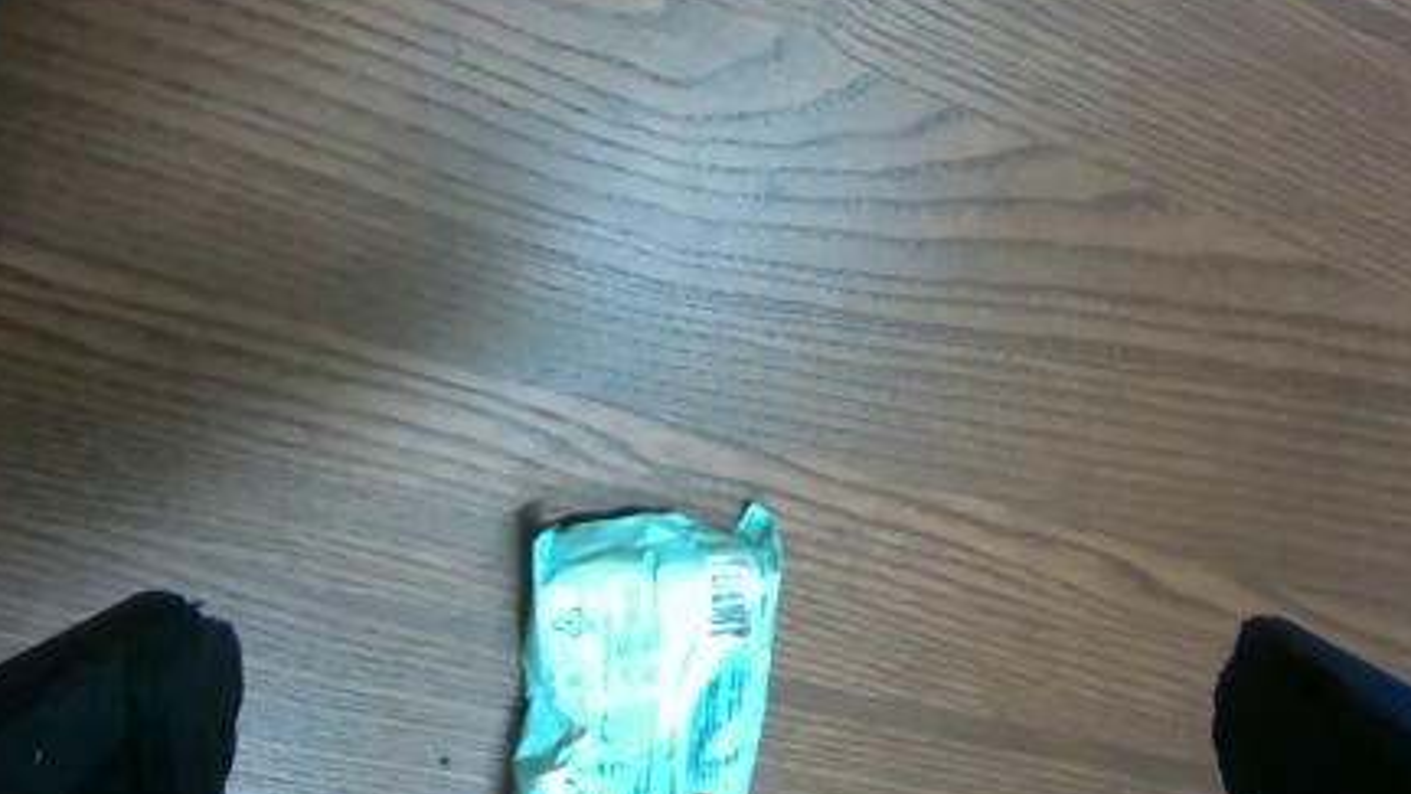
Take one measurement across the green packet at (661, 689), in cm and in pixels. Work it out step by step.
Physical size ~ 7.1 cm
Opposite edges: (528, 677), (765, 699)
Size in pixels = sqrt((765 - 528)**2 + (699 - 677)**2) = 238 px
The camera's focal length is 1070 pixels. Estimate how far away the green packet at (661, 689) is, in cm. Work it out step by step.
Distance from the camera = focal length * physical size / size in pixels = 1070 * 7.1 / 238 = 31.9 cm
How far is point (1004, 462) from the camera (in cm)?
35.9
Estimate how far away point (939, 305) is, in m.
0.34
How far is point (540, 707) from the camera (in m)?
0.30
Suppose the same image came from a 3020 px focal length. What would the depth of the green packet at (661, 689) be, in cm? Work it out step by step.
Distance from the camera = focal length * physical size / size in pixels = 3020 * 7.1 / 238 = 90.1 cm
